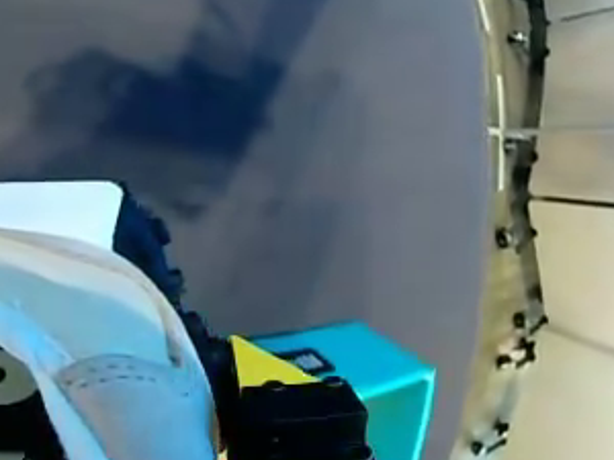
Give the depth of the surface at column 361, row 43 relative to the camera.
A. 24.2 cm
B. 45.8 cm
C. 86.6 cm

B. 45.8 cm

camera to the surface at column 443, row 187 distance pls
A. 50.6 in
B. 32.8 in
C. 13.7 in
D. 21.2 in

D. 21.2 in

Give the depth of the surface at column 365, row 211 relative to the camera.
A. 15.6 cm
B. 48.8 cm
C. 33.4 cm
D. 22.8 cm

B. 48.8 cm

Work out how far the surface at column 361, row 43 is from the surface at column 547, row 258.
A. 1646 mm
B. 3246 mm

A. 1646 mm

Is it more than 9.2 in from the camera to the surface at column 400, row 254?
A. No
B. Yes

B. Yes

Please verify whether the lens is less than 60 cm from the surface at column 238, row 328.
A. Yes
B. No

A. Yes

